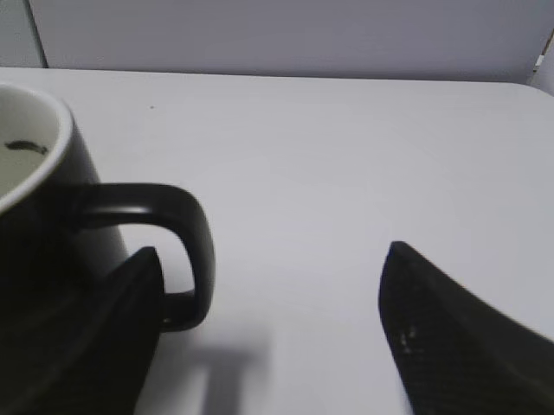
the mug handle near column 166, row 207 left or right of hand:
Left
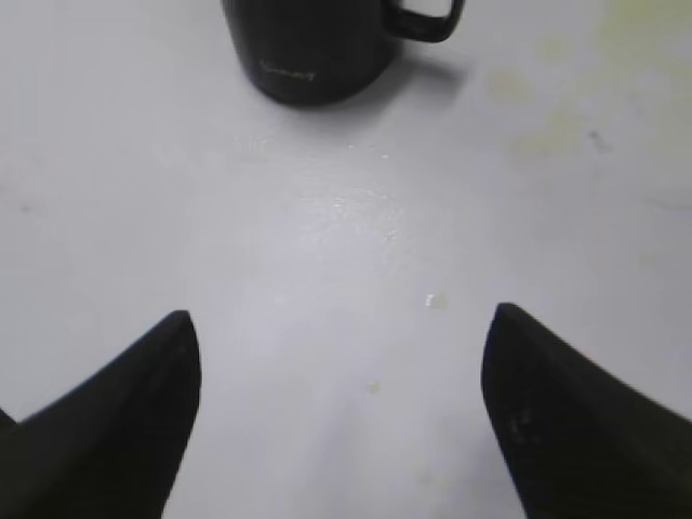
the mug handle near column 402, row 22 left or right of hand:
Right
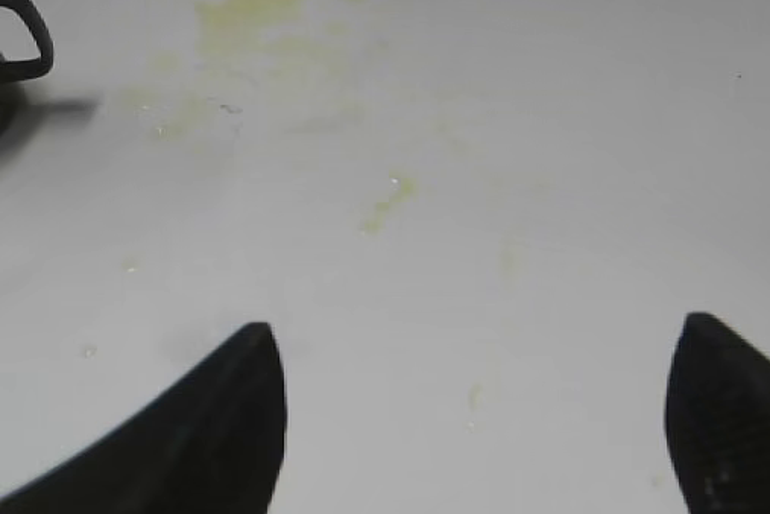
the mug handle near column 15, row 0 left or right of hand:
Left
